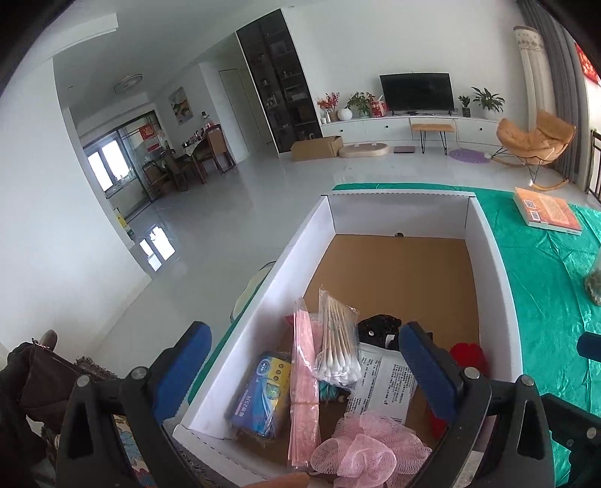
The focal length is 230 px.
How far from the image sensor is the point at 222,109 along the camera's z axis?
3399mm

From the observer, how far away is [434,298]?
0.31 meters

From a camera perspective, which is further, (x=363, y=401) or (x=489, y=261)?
(x=489, y=261)

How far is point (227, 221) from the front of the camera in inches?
81.59

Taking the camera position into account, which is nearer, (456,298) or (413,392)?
(413,392)

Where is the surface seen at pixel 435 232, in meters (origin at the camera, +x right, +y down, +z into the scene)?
(0.259, -0.051, 0.398)

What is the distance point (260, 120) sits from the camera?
13.053 ft

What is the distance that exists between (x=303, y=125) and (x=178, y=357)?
3.34 metres

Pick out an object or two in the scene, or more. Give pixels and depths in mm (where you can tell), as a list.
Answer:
- pink packet (302, 375): 207 mm
- cotton swab bag (336, 345): 231 mm
- pink bath pouf (361, 454)
- white cardboard box (492, 263): 221 mm
- blue pack (259, 394): 217 mm

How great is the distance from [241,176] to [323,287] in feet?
10.41

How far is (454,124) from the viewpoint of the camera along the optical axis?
1.88m

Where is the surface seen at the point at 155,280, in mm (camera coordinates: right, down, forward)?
(-1217, 180, 1617)

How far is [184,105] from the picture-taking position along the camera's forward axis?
3.44 metres

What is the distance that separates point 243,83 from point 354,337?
16.285ft

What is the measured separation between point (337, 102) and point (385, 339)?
10.160ft

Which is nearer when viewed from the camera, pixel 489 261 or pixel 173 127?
pixel 489 261

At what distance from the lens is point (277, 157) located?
340.0 centimetres

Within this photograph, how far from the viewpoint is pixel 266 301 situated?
280mm
